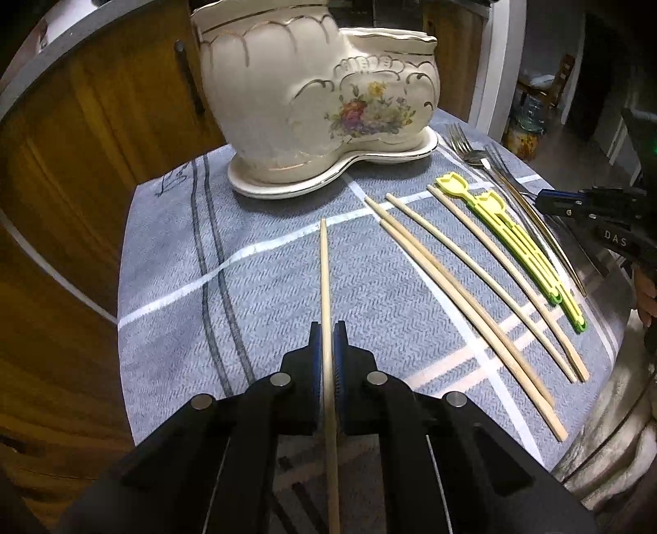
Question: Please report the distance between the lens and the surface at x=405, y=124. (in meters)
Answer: approximately 0.15 m

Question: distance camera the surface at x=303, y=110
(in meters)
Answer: approximately 0.12 m

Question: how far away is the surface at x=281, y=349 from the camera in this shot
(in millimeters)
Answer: approximately 126 mm

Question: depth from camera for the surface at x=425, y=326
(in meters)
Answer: approximately 0.13 m

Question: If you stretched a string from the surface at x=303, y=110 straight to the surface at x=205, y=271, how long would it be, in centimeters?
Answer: approximately 12 cm

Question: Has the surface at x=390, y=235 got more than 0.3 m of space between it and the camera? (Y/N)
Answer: N

